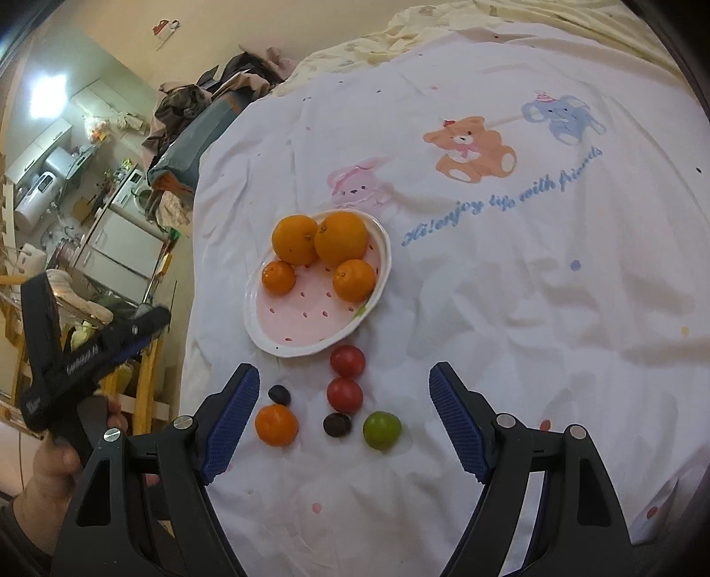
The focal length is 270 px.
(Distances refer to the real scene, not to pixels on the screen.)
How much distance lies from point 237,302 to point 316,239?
0.510 ft

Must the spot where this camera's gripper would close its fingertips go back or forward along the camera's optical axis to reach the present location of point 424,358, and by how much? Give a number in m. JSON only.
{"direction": "forward", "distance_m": 0.094}

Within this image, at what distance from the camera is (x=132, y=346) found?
0.508 feet

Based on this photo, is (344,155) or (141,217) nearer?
(344,155)

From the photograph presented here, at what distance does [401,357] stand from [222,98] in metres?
0.956

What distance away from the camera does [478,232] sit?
0.755 ft

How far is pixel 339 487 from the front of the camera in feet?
0.638

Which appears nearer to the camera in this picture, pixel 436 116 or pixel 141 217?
pixel 436 116

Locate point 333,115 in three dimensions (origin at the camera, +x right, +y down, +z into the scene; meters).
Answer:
(-0.025, -0.377, 0.485)

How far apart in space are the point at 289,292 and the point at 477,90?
0.438 meters

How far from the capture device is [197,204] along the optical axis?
1.612ft

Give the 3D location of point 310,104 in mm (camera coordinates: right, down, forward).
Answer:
(-77, -426, 502)

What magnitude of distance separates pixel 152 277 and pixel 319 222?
2522 mm

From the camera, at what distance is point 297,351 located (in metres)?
0.265

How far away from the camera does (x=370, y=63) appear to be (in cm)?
60.0

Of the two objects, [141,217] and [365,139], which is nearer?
[365,139]

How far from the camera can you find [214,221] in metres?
0.491

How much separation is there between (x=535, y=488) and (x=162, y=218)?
1.088 metres

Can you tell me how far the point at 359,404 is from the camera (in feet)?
0.743

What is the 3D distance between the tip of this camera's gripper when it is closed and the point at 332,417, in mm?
125

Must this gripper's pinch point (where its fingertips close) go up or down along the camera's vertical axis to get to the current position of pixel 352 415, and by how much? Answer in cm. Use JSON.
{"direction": "down", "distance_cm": 7.3}

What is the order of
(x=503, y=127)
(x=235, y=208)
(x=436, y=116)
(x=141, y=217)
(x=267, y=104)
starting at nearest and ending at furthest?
(x=503, y=127) → (x=436, y=116) → (x=235, y=208) → (x=267, y=104) → (x=141, y=217)

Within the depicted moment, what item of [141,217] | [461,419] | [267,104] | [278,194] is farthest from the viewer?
[141,217]

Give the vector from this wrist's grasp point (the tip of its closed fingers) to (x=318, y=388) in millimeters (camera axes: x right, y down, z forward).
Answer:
(-27, 57, 134)

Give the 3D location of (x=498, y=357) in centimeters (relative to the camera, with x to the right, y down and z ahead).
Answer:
(12.2, 5.0, 19.0)

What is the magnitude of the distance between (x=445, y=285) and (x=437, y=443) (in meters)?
0.136

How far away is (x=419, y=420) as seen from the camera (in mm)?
196
